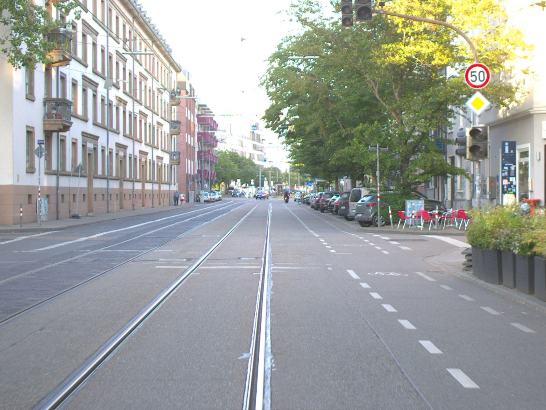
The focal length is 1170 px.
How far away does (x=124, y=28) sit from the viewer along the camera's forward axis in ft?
256

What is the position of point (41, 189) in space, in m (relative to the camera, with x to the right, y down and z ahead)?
(-10.13, -0.66, 51.29)

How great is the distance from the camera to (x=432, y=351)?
1042cm

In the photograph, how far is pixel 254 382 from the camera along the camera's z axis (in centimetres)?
860

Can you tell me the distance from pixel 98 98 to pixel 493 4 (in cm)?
3012

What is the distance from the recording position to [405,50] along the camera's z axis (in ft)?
145

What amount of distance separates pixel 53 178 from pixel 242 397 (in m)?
40.9

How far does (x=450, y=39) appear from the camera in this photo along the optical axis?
145ft

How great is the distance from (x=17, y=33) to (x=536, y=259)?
114ft

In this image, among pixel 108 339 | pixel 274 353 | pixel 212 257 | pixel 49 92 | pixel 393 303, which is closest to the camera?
pixel 274 353

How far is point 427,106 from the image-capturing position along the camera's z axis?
4601 centimetres

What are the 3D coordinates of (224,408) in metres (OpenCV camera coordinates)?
(-0.31, 1.29, 7.51)

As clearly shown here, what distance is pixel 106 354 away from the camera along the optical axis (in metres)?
10.2

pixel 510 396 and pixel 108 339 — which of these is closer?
pixel 510 396

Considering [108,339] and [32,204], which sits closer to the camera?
[108,339]

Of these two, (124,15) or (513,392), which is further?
(124,15)

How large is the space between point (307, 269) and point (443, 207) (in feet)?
82.6

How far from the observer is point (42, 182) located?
5167cm

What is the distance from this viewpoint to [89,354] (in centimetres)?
1006

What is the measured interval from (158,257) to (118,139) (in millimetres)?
52940

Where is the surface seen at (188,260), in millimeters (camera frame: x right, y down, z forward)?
(-1606, 1051, 22202)

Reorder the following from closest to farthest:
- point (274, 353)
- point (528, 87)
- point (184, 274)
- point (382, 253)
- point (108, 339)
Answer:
point (274, 353), point (108, 339), point (184, 274), point (382, 253), point (528, 87)

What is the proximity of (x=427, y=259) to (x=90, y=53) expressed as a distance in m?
43.9
